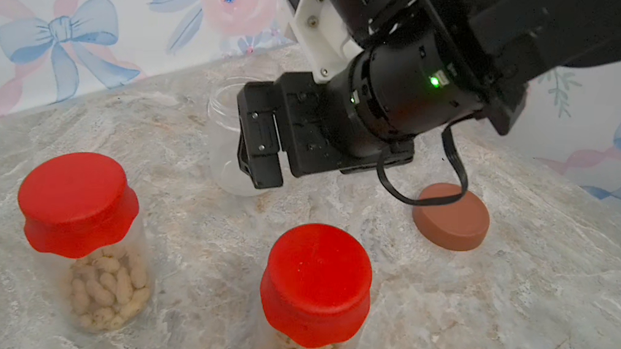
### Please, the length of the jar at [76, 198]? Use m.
0.136m

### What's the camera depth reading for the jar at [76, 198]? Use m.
0.263m

